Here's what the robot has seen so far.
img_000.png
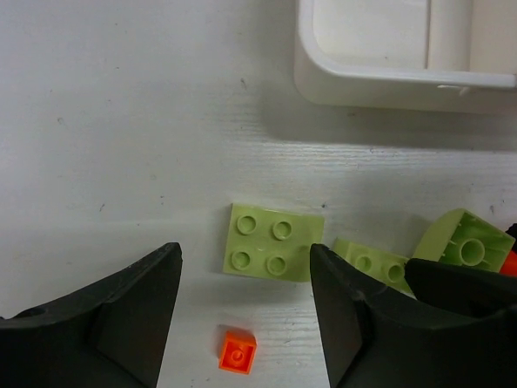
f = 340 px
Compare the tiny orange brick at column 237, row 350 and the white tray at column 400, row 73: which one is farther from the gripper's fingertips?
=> the white tray
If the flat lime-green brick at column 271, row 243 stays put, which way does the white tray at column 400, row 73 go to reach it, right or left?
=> left
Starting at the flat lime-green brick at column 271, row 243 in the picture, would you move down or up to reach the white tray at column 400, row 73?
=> up
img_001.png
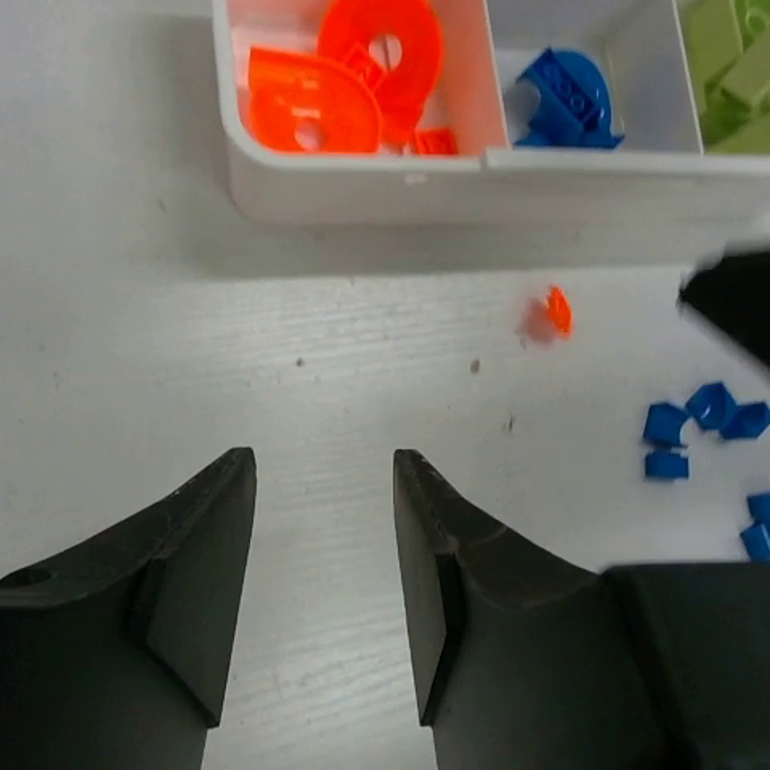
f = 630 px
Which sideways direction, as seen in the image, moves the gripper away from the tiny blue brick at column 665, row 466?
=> left
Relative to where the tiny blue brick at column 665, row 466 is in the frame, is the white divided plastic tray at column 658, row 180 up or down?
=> up
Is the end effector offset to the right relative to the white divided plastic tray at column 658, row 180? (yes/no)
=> no
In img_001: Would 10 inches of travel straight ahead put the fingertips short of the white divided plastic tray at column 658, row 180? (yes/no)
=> no
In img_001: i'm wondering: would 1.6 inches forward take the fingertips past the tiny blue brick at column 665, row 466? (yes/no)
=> no
